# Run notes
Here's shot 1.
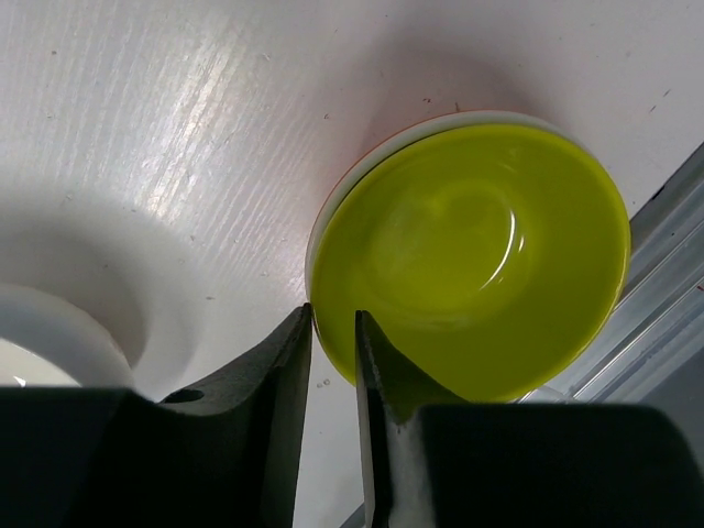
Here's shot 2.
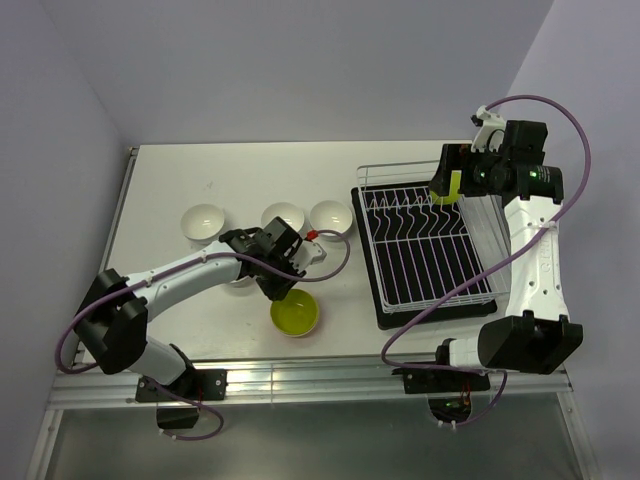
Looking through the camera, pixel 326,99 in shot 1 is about 7 inches away.
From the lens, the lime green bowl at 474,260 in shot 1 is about 8 inches away.
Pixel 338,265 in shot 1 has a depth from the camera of 7 inches.
